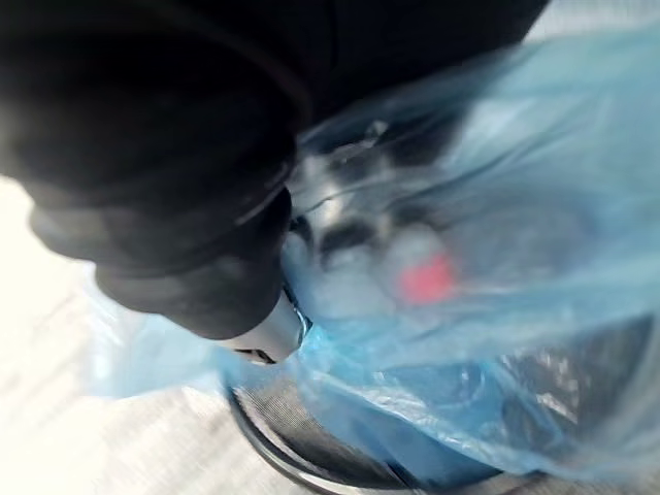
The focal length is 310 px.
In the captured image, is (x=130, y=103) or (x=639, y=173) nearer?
(x=130, y=103)

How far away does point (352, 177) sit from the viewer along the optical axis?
5.44 inches

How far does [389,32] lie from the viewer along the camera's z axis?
11.2 cm

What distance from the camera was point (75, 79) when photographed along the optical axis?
0.246 ft

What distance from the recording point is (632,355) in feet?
0.36

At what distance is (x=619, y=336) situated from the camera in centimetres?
11.3

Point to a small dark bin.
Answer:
(308, 466)

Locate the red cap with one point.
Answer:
[429,278]

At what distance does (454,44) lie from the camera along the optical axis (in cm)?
10.5

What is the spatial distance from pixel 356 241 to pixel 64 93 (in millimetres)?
102

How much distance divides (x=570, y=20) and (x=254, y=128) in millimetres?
144

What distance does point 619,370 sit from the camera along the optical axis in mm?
112

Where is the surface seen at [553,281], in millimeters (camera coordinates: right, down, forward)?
(90, 7, 120)

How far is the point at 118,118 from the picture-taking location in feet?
0.28

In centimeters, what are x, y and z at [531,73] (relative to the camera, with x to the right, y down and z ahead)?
(8.8, -7.9, 13.0)

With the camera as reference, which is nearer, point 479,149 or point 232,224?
point 232,224

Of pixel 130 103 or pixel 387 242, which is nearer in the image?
pixel 130 103

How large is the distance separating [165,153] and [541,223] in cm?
13.7

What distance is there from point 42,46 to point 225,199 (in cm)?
5.6
